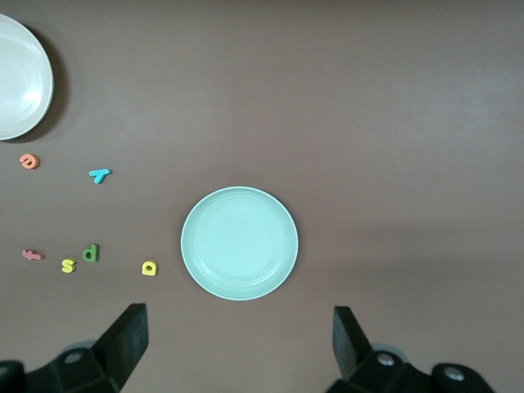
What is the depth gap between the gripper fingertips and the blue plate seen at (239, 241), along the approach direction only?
15.3 inches.
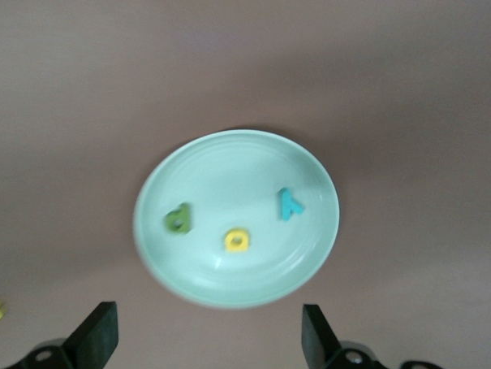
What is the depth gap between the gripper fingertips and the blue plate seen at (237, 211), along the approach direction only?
6.6 inches.
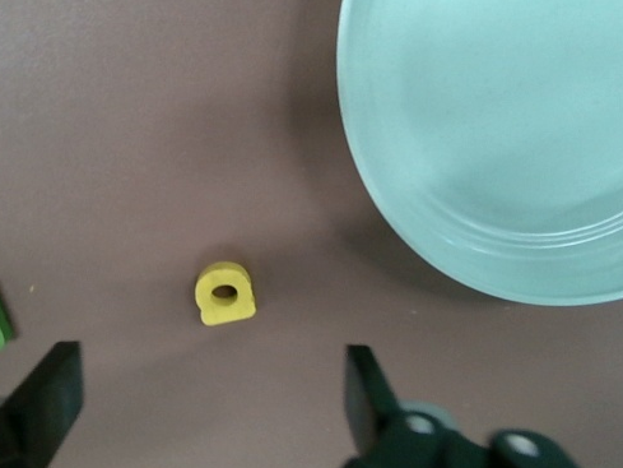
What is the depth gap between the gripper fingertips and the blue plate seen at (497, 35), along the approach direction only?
1.6 inches.
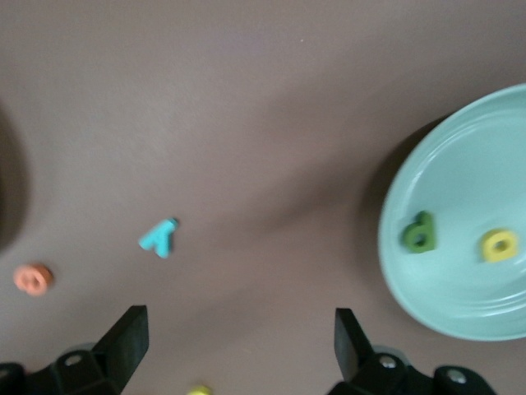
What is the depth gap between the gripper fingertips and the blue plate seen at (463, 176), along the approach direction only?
3.3 inches.
